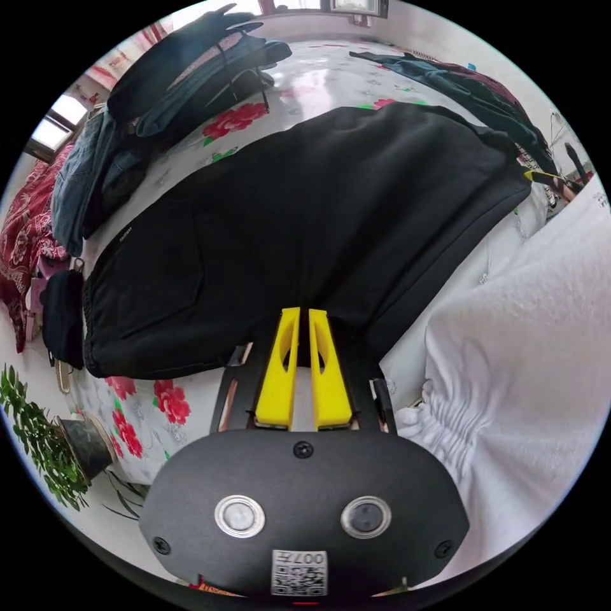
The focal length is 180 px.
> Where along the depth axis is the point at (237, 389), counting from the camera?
7.0 cm
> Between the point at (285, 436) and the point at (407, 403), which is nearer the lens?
the point at (285, 436)
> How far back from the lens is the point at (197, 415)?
20.1 cm
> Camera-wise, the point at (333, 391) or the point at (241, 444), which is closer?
the point at (241, 444)
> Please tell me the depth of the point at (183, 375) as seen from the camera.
20.4 cm
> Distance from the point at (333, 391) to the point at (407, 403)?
15.8 cm
